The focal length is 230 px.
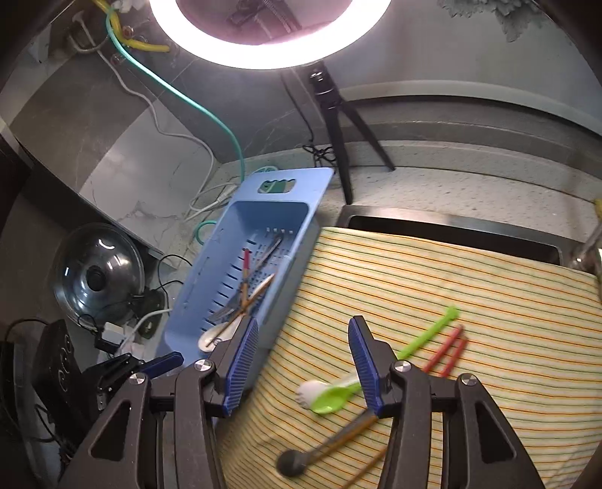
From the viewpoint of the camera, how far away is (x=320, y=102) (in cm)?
24.3

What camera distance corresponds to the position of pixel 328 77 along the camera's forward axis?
0.214 meters

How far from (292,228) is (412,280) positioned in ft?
0.657

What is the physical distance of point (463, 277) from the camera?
0.648ft

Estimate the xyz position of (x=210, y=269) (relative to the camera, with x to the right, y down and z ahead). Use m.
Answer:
(-0.149, 0.013, 0.359)

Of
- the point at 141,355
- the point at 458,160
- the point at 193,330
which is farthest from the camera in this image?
the point at 141,355

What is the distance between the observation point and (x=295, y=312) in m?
0.273

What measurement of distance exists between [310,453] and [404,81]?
0.503 metres

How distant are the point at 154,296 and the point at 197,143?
408 millimetres

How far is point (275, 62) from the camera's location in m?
0.189

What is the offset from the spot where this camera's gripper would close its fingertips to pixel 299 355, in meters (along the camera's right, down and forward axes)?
(-0.004, 0.068, 0.114)

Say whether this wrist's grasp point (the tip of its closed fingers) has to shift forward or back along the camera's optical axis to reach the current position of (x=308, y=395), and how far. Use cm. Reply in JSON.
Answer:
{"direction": "forward", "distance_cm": 8.4}

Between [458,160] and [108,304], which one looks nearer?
[458,160]

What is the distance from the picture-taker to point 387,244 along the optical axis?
25.5 centimetres

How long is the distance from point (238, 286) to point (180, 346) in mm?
139

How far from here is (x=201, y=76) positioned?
0.303 m

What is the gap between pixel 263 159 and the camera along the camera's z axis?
48.3cm

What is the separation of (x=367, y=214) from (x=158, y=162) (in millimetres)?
476

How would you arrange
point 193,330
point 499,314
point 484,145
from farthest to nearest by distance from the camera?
1. point 193,330
2. point 484,145
3. point 499,314

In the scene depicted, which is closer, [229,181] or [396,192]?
[396,192]

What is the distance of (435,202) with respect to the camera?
29.0 centimetres

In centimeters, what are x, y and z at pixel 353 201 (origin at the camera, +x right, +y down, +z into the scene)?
(8.3, -9.6, 35.9)

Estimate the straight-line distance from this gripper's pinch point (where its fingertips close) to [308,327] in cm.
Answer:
13.2

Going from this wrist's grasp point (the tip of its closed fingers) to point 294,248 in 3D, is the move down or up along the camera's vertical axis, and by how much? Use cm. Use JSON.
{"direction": "up", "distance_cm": 5.1}

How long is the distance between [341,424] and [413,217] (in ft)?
0.897

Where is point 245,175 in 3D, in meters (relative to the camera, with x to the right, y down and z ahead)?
(-0.144, -0.218, 0.548)

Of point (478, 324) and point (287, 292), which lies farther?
point (287, 292)
